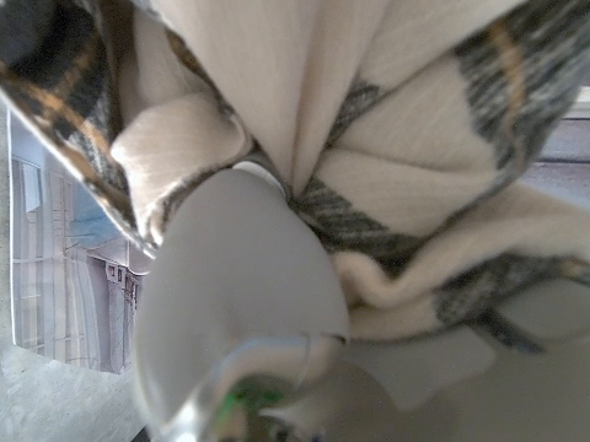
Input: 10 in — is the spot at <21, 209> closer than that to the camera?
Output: nope
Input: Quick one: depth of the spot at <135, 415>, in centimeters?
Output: 122.1 cm
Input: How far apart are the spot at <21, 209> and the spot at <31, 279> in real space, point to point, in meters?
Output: 0.187 m
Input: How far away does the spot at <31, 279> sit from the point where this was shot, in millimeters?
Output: 686 mm
